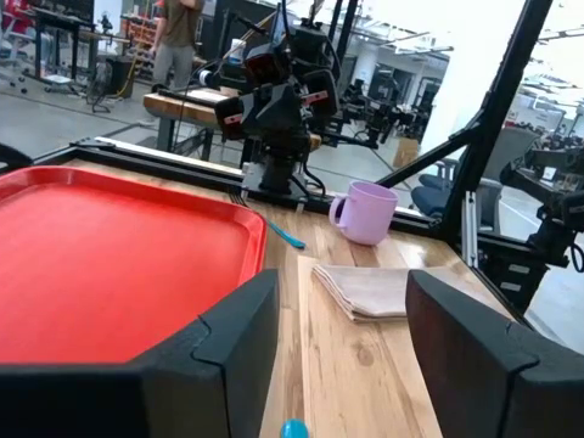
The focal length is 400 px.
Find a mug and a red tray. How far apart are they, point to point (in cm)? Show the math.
Mug: at (371, 200), depth ≈ 64.2 cm
Red tray: at (79, 259), depth ≈ 42.0 cm
Offset across the image ≈ 35.4 cm
Depth offset = 64.2 − 42.0 = 22.2 cm
Total distance = √(offset across the image² + depth offset²) = √(35.4² + 22.2²) = 41.8 cm
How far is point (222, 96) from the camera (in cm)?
186.4
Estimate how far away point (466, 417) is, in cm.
7.4
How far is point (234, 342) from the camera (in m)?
0.066
